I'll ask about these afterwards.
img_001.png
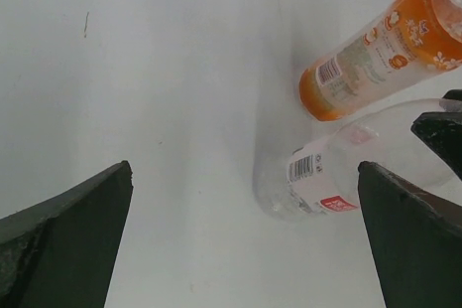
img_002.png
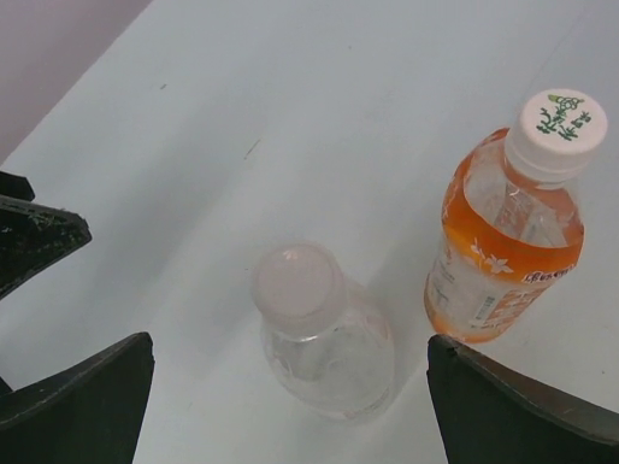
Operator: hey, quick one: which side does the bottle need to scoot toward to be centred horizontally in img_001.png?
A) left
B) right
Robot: A) left
